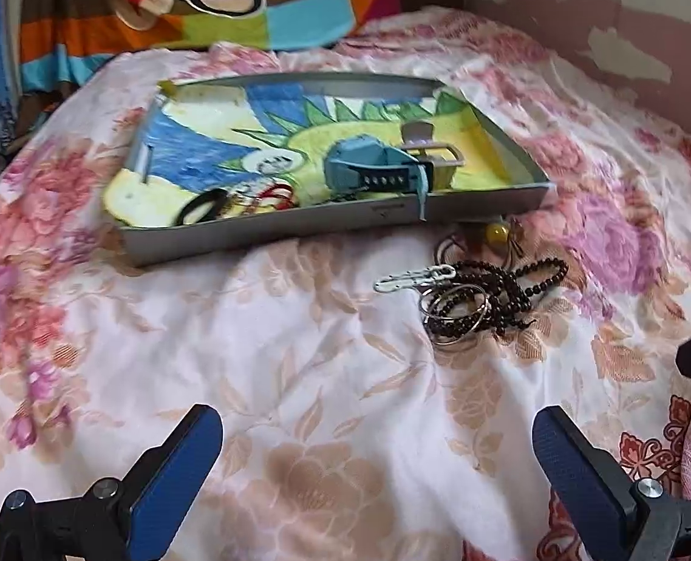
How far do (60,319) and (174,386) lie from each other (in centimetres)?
9.3

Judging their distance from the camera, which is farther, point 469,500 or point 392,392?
point 392,392

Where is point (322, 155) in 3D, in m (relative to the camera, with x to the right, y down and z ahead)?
(-0.023, -0.114, 0.328)

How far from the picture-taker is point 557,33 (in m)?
1.03

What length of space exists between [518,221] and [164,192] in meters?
0.28

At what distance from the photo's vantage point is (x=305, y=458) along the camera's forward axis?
0.13m

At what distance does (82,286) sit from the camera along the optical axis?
0.20 meters

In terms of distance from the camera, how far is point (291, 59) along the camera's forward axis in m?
0.83

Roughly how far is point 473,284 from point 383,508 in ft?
0.58

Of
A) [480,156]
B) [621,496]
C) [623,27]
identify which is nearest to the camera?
[621,496]

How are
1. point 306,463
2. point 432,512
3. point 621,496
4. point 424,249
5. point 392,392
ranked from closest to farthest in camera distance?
point 621,496
point 432,512
point 306,463
point 392,392
point 424,249

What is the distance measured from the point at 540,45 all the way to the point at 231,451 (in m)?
1.38

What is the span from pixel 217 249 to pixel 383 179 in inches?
4.77

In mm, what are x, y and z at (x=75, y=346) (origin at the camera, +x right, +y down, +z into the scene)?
(-158, 35, 173)

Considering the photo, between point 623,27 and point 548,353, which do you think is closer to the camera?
point 548,353

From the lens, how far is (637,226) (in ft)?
0.93

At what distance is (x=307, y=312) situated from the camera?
222mm

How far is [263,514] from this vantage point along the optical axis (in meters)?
0.11

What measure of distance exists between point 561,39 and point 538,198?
1309 mm

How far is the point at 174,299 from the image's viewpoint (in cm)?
21.5

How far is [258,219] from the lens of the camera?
0.23 m

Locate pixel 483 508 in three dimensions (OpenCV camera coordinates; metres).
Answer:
(0.050, 0.084, 0.113)

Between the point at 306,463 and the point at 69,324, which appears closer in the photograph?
the point at 306,463
